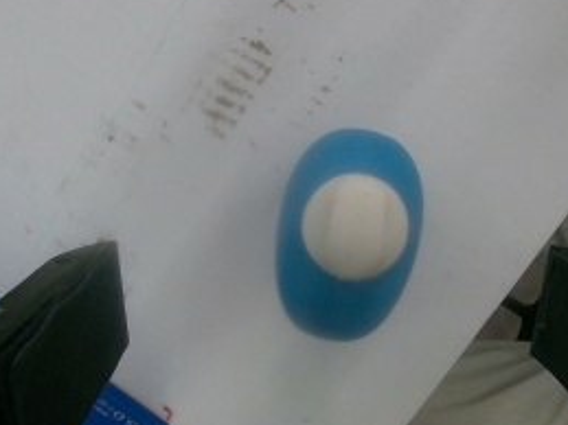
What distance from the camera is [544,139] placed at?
322 mm

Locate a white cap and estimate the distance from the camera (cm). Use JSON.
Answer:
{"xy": [354, 224], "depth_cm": 14.1}

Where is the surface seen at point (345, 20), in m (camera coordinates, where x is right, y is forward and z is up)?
(0.042, 0.330, 0.131)

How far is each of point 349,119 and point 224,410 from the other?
229 millimetres

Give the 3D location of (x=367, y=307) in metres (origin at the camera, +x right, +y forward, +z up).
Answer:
(0.030, 0.169, -0.034)

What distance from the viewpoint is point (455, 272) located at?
330 millimetres

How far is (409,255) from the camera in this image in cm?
15.7

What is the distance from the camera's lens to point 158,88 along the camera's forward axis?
34.2 centimetres

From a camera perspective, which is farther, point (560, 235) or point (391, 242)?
point (560, 235)

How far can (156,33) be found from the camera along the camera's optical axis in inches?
13.42

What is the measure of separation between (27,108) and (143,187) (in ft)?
0.345

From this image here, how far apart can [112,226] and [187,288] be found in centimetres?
7.1

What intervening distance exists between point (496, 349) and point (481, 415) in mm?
76

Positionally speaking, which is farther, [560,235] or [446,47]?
[560,235]

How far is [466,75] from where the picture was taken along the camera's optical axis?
325mm

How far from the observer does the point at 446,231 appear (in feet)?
1.080

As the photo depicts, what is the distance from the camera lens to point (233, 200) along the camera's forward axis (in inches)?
13.38

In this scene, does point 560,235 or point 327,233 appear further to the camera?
point 560,235
